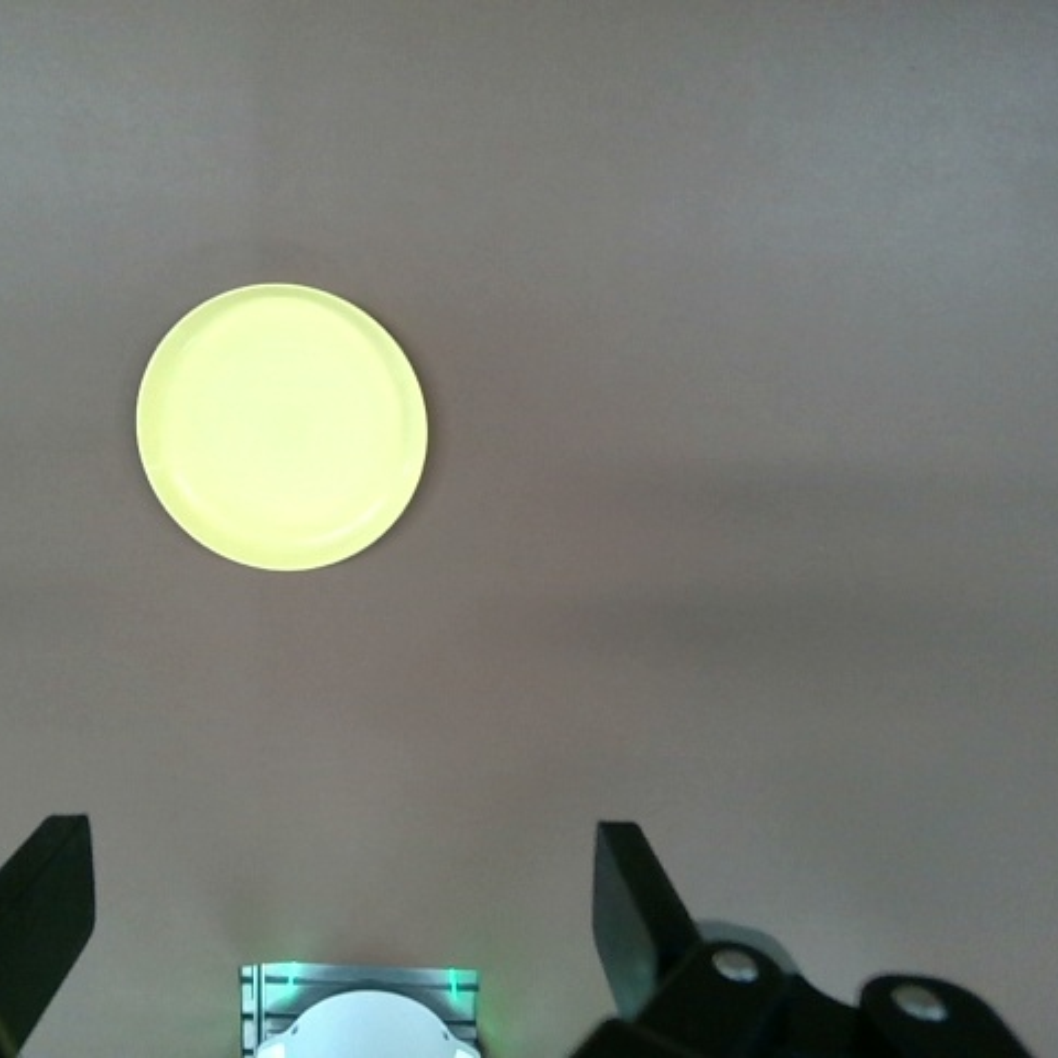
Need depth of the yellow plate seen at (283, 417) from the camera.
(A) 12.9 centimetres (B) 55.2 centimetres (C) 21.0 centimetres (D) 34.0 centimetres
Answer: (B)
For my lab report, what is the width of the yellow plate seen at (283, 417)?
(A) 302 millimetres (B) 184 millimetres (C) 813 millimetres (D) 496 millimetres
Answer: (B)
